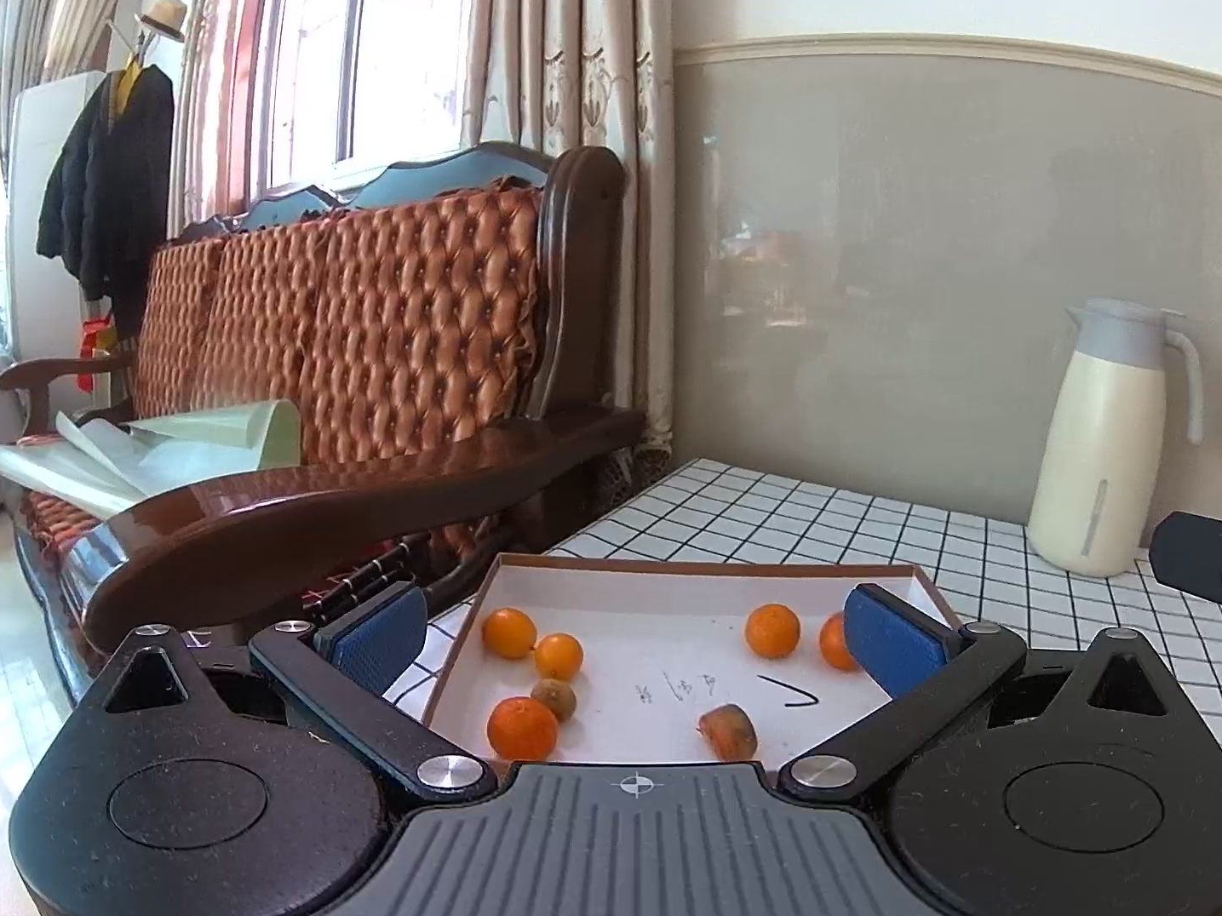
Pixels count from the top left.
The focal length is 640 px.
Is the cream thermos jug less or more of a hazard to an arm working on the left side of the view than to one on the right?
Less
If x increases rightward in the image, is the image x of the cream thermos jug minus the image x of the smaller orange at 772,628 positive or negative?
Positive
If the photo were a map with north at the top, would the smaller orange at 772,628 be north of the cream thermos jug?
No
